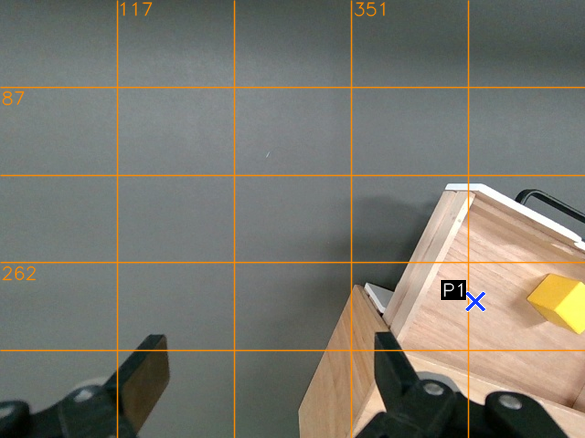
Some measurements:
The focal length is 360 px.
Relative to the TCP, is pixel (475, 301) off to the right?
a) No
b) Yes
b

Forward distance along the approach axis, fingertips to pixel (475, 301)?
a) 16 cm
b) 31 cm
b

